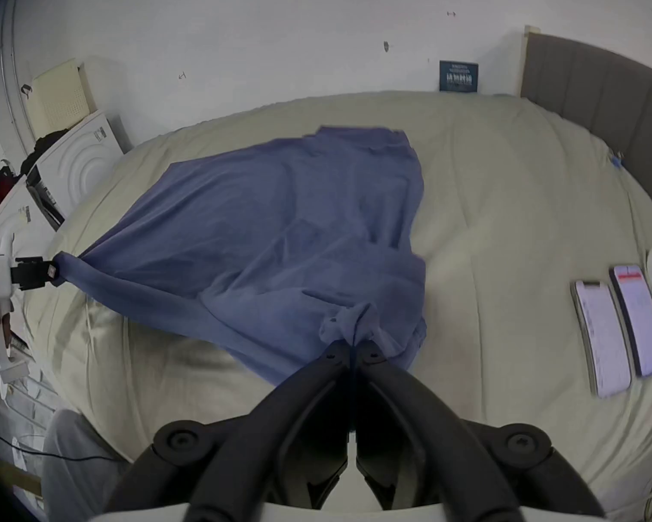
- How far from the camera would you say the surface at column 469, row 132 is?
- 0.415 meters
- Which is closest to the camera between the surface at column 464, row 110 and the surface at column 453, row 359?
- The surface at column 453, row 359
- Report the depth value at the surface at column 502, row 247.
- 0.239 meters
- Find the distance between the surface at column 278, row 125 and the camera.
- 0.624 meters
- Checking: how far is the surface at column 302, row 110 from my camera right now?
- 0.702 meters
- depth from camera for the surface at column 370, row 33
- 0.656 meters
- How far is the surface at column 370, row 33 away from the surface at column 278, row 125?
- 0.575 meters
